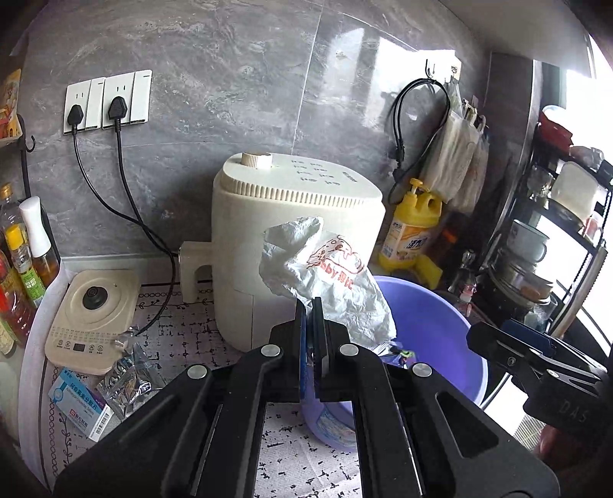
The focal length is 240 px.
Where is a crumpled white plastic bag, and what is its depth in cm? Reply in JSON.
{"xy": [326, 276], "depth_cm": 12.9}
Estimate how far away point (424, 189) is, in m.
0.502
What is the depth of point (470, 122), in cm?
42.1
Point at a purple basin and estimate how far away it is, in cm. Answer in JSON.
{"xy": [441, 330], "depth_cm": 24.6}
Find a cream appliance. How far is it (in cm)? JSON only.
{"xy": [246, 249], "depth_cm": 22.5}
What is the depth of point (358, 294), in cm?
13.4
